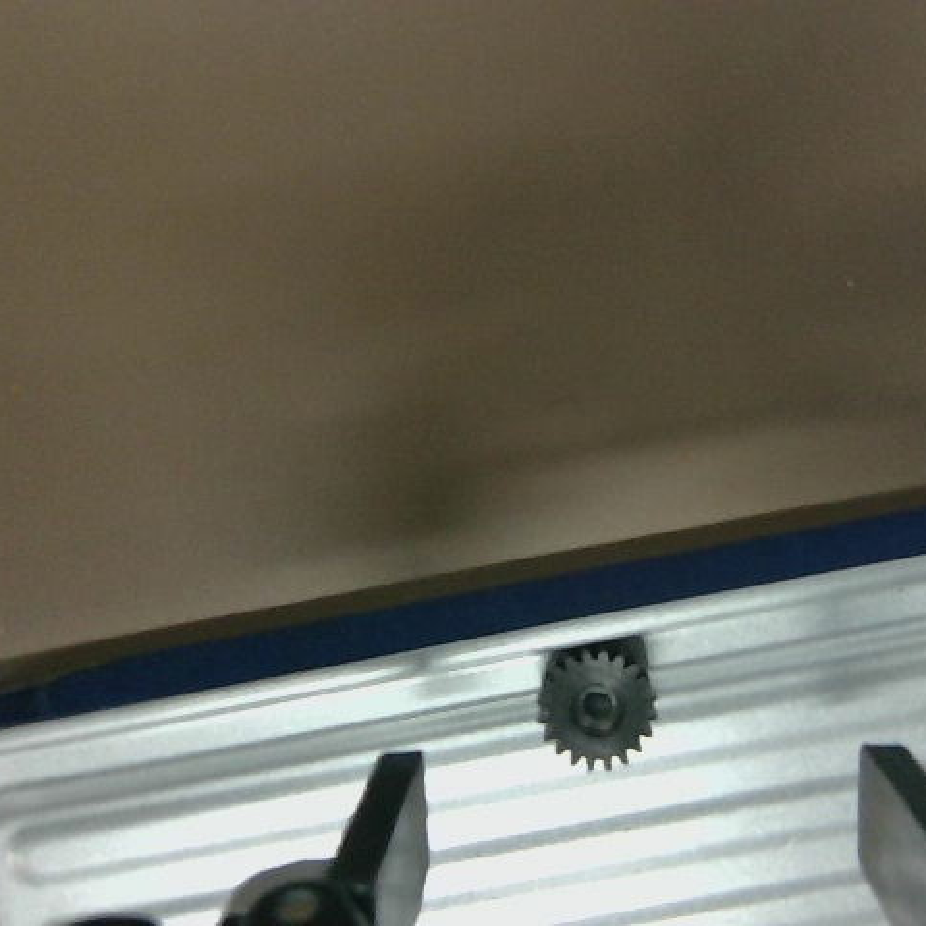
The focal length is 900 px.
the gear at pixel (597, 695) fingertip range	1.8 cm.
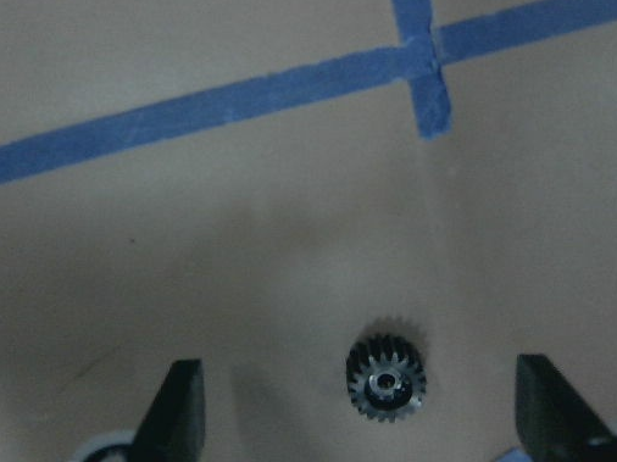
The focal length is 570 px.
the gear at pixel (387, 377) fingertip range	0.9 cm.
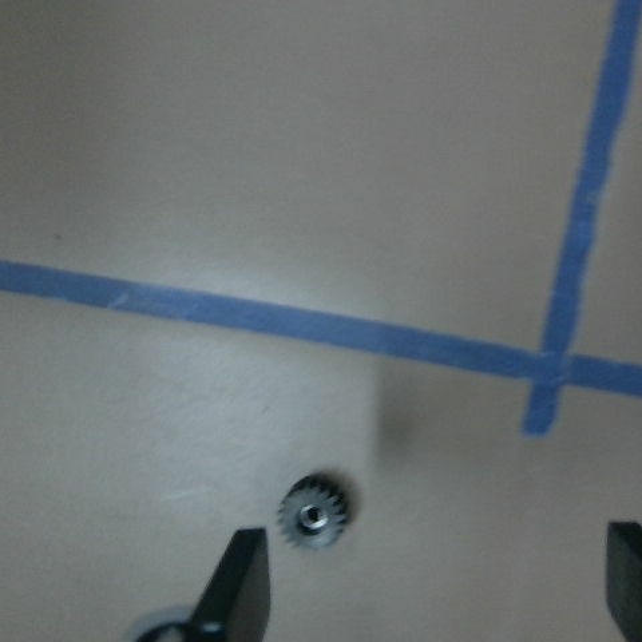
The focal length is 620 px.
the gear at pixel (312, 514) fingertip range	5.3 cm.
